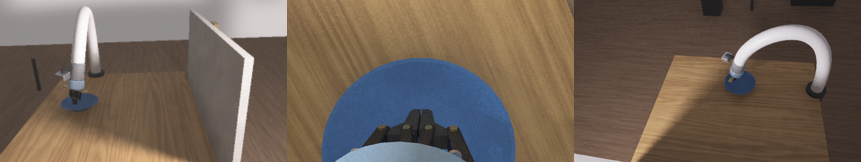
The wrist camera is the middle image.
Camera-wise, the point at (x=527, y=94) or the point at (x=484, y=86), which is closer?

the point at (x=484, y=86)

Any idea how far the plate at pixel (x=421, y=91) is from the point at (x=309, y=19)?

4.6 in

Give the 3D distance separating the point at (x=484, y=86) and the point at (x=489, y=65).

1.3 in

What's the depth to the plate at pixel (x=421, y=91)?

5.7 in

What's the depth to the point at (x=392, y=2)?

5.7 in

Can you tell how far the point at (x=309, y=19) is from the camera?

5.6 in

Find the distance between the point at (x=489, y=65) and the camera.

6.0 in

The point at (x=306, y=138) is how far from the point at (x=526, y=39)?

8.8 in

